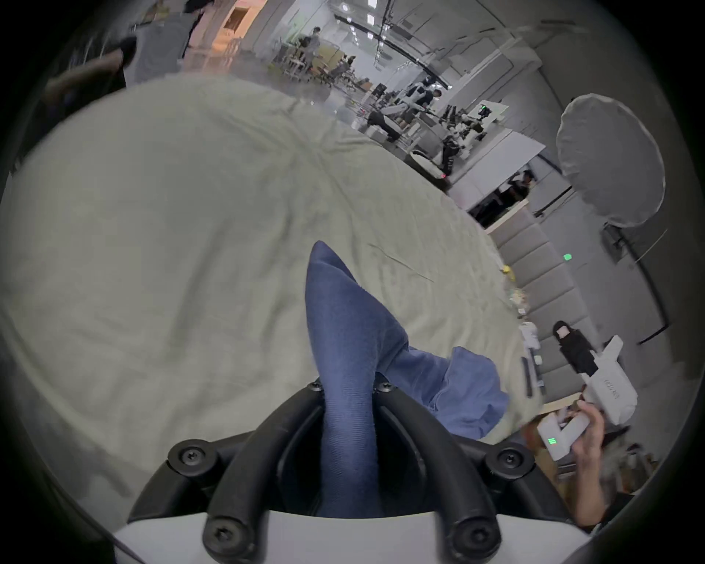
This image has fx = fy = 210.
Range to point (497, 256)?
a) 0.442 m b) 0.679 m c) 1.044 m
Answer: c
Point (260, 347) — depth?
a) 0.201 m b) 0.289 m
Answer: a
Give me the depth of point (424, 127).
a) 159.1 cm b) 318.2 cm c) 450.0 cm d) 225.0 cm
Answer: b
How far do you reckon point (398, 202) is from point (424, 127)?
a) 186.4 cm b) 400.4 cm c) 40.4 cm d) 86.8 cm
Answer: b
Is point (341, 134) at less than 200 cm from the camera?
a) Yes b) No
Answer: a
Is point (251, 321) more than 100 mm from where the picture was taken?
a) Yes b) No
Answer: a
